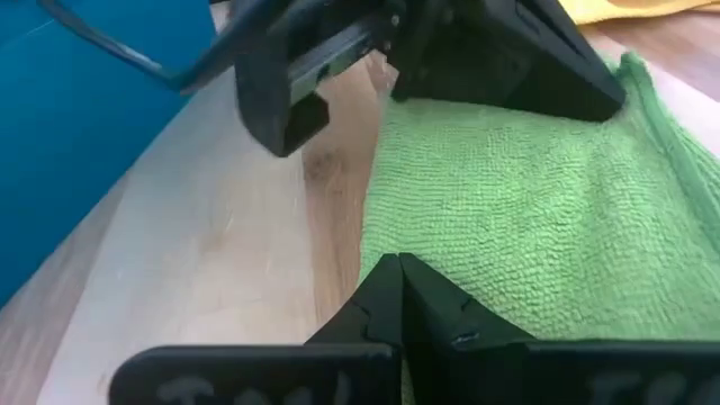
Prompt: The point at (448, 123): less than 200 millimetres from camera? Return a boolean.
Response: true

Prompt: Let me check the distance from the point at (657, 198) to the point at (414, 361). Give it in millimetres. Just the number.
Response: 82

Prompt: what depth is the point at (414, 361) at
Give it in millimetres. Just the number.
Response: 83

